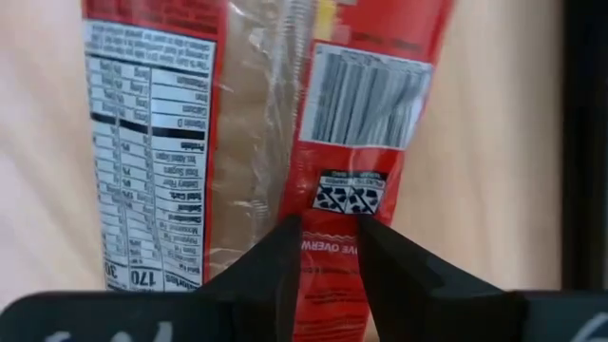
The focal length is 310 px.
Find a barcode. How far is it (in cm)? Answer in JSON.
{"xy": [368, 86], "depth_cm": 8.2}
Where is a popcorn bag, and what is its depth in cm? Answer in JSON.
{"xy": [258, 94], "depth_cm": 8.4}
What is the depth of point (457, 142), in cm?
10.6
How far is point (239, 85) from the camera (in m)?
0.083
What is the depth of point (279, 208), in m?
0.094
